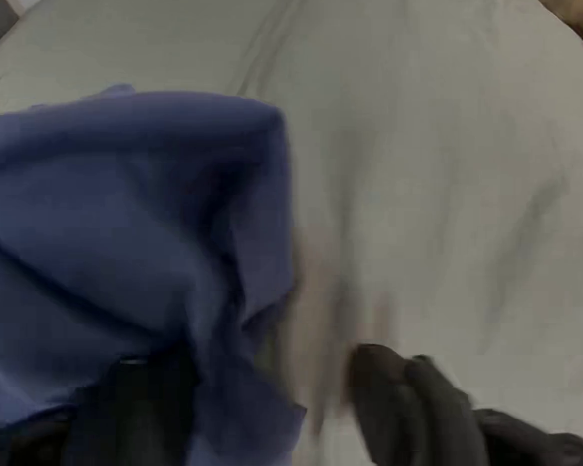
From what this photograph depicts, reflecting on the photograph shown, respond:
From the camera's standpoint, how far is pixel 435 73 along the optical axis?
0.149 meters

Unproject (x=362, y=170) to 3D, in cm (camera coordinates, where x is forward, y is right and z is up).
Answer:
(13.2, 3.4, 3.0)

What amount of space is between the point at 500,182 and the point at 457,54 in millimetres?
106

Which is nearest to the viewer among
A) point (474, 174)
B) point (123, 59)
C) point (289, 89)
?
point (474, 174)

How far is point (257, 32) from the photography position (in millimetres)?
173

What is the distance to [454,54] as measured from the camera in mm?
156

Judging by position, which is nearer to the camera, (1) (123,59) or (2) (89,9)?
(1) (123,59)

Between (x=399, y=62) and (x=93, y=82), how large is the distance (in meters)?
0.236

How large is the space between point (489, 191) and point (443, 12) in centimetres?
18.2

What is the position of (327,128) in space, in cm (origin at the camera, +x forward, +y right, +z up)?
(13.9, 1.9, 5.4)

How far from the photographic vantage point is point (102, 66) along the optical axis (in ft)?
0.601

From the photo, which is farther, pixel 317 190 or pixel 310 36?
pixel 310 36

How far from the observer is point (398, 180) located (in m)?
0.129

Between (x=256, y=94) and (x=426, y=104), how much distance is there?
9.9 centimetres

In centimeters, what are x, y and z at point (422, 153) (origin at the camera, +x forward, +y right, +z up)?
(13.2, 6.7, 4.0)

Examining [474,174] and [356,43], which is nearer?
[474,174]

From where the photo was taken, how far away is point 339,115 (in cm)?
14.1

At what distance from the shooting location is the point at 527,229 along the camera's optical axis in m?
0.116

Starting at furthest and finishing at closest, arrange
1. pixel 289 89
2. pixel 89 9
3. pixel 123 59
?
pixel 89 9 > pixel 123 59 > pixel 289 89

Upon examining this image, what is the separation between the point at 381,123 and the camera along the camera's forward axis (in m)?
0.138

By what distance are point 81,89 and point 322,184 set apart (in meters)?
0.219

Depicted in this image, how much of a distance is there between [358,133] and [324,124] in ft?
0.060

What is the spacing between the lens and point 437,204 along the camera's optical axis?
0.124 meters
